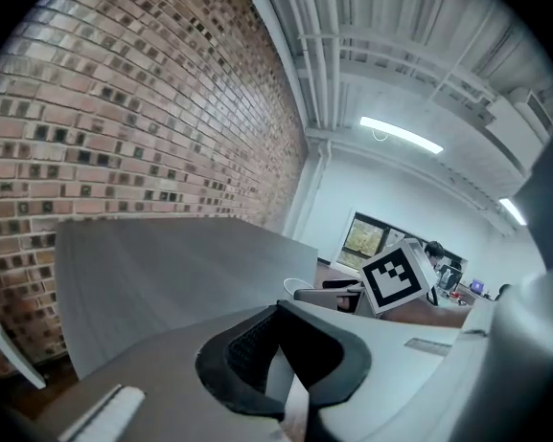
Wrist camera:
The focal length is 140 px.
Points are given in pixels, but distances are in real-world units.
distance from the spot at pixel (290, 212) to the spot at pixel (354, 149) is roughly one hundred seventy-five centimetres
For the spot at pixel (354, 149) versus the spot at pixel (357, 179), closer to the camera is the spot at pixel (354, 149).
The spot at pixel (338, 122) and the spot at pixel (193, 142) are two hundred seventy-three centimetres apart.
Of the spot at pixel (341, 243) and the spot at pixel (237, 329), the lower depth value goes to the spot at pixel (237, 329).
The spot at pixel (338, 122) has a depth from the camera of two hundred thirty-three centimetres.
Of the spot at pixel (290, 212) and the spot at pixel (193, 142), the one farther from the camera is the spot at pixel (290, 212).
